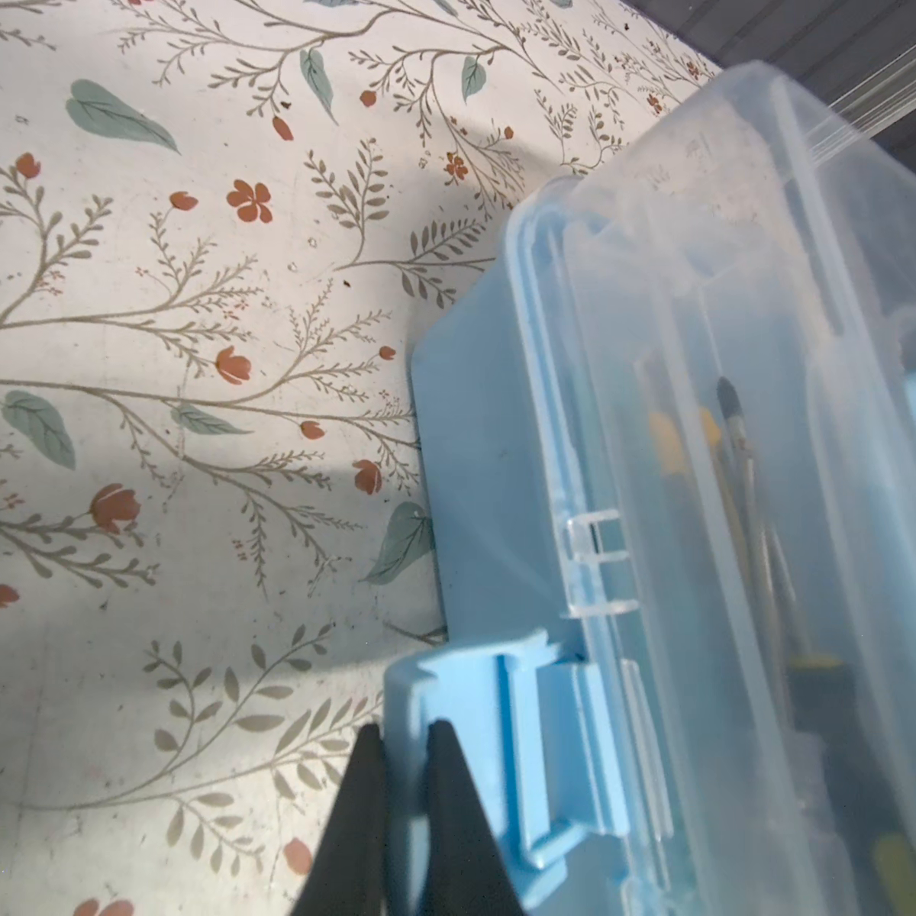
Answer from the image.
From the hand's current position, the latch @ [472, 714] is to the right.
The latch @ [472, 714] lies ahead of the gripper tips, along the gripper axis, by 11 mm.
